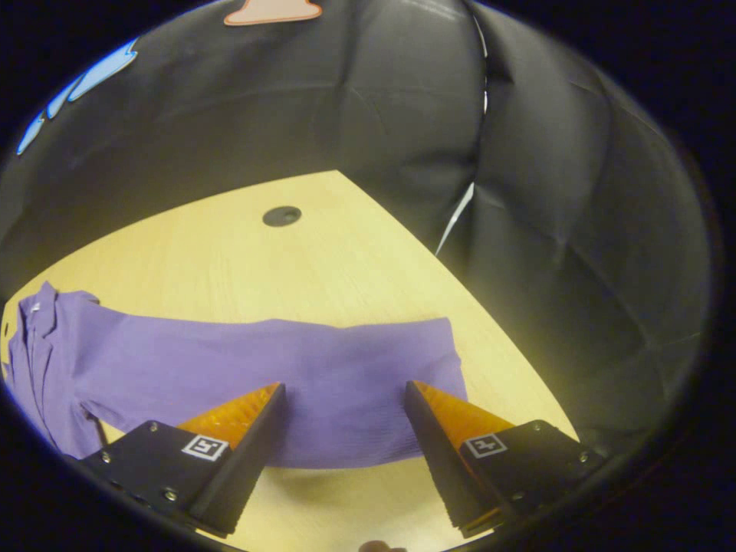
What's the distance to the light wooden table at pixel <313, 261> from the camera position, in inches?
The camera is 9.7 inches from the light wooden table at pixel <313, 261>.
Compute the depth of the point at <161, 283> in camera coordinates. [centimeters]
Depth: 20.8 centimeters.
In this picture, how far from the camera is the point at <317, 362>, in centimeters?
Depth: 15.5 centimeters.
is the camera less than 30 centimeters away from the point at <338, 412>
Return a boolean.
true
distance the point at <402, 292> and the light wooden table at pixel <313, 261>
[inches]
They're about 3.8 inches apart.
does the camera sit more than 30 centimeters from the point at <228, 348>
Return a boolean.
false
